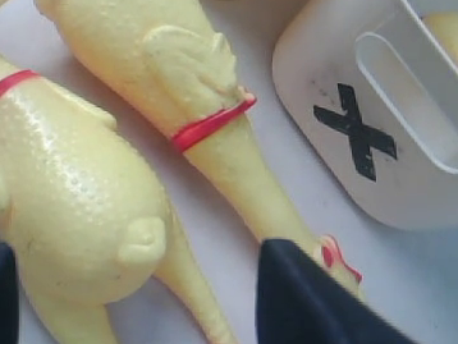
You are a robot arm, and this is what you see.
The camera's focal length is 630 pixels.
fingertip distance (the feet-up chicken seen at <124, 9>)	0.224m.
